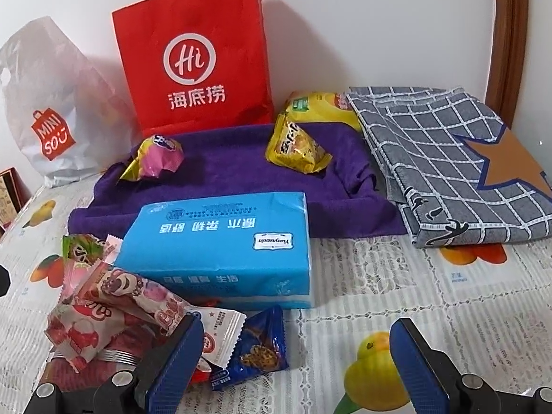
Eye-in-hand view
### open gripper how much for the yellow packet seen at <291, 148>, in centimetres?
~5.4 cm

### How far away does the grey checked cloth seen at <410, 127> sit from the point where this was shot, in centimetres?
~39.7 cm

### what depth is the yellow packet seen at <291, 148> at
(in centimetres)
~34.8 cm

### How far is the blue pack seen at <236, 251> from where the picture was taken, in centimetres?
~19.7 cm

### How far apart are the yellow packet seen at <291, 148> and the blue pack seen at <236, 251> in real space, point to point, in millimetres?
~198 mm

